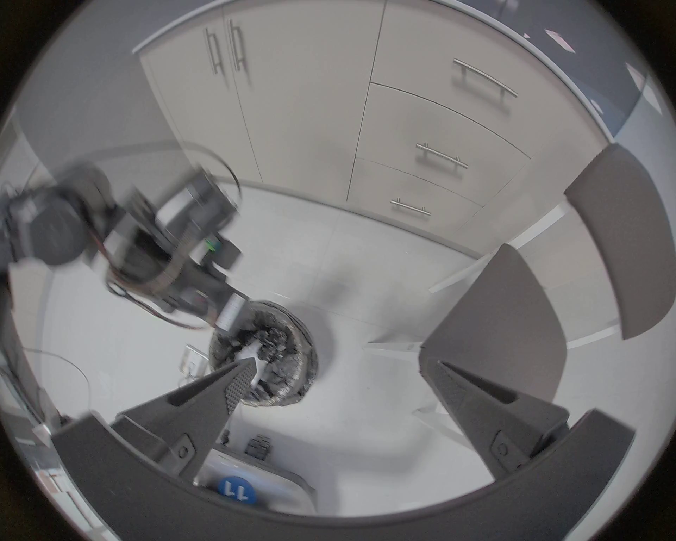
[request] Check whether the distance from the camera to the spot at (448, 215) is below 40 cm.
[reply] Nope
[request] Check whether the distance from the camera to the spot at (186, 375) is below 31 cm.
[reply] Nope
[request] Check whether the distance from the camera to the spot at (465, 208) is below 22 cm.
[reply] Nope
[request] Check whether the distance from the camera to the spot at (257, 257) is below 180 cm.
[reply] Yep
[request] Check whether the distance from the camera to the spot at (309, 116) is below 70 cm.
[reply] Yep
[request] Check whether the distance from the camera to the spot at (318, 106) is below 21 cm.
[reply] Nope
